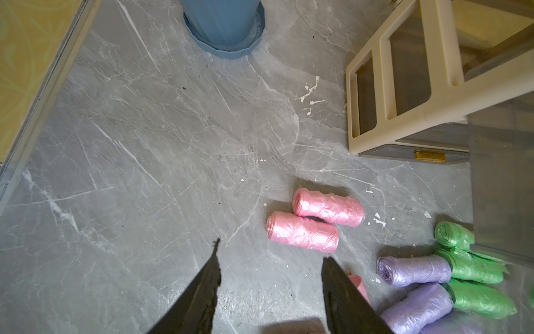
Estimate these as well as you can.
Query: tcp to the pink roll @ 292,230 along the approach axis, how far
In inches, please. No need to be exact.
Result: 5 inches.
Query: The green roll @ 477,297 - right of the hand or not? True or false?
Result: True.
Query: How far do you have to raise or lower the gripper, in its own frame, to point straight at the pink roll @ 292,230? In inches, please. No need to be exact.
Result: Down by 4 inches.
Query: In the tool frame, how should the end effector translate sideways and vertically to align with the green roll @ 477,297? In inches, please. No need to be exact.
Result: Right by 13 inches, then down by 9 inches.
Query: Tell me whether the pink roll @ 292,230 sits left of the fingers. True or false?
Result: False.
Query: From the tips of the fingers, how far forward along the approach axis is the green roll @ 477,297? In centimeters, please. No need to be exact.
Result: 11 centimeters.
